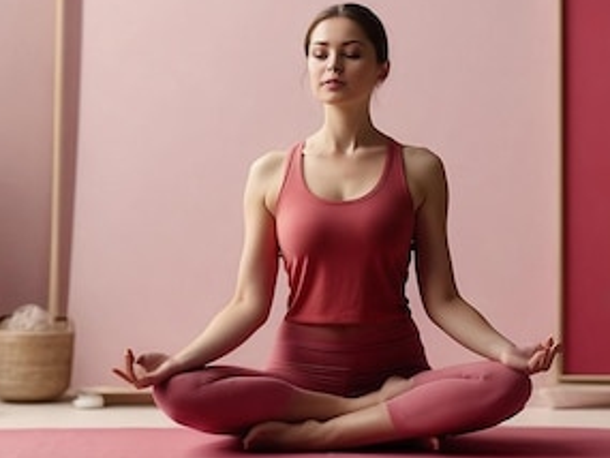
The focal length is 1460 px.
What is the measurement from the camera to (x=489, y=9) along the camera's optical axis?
13.4 ft

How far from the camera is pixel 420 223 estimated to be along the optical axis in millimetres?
3168

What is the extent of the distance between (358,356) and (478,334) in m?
0.26

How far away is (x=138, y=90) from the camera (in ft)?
13.7

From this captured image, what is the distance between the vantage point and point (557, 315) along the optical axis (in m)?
3.97

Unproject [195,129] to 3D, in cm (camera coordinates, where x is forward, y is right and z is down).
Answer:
(416, -31, -28)

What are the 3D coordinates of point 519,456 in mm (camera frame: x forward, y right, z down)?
(2907, 426, 455)

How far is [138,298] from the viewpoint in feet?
13.7

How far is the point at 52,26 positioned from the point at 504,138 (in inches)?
53.1

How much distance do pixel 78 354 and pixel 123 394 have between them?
0.69ft

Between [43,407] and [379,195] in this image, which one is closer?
[379,195]

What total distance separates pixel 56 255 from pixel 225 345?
1.25 m

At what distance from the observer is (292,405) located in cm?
297

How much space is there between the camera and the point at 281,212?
3.14m

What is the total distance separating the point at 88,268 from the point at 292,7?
3.06 ft

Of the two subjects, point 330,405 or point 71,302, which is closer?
point 330,405

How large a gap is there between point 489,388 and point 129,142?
1.68 meters

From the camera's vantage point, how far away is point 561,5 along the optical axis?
4.02m

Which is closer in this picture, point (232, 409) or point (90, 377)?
point (232, 409)

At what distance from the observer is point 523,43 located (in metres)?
4.09

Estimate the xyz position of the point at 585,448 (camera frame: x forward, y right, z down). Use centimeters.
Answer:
(303, 58, 46)
